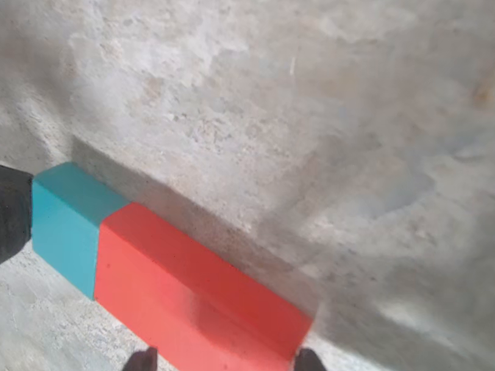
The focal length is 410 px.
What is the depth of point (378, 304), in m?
0.095
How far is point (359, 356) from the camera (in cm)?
10.2
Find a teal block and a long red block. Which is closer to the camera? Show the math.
Teal block: pixel (74, 201), depth ≈ 12.5 cm
Long red block: pixel (220, 326), depth ≈ 10.1 cm
Depths: 10.1 < 12.5
Closer to the camera: long red block
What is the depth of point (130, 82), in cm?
12.0
